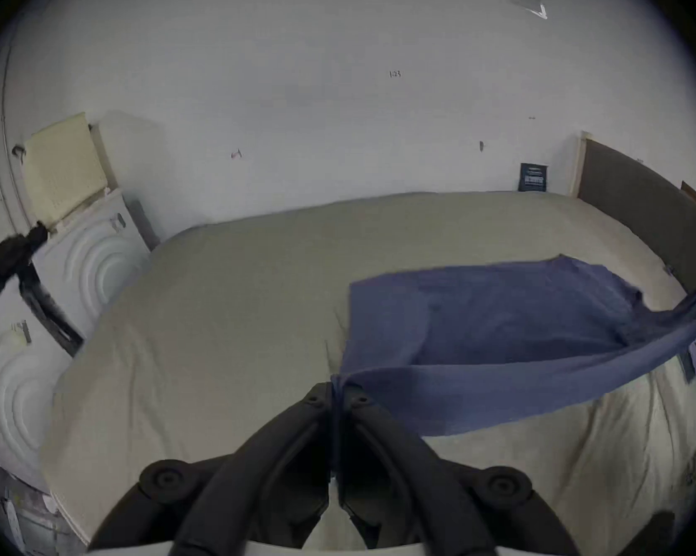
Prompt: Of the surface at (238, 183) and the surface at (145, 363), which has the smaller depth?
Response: surface at (145, 363)

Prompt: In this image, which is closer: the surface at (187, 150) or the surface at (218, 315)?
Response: surface at (218, 315)

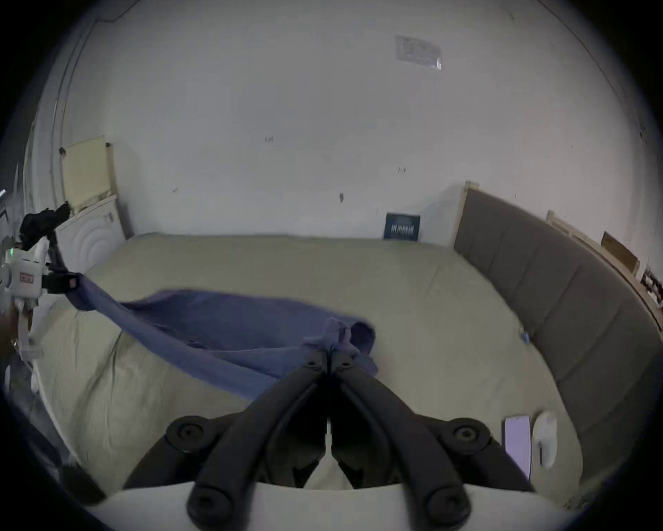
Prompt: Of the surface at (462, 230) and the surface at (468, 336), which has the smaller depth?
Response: surface at (468, 336)

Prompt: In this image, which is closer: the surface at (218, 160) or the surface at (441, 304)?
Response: surface at (441, 304)

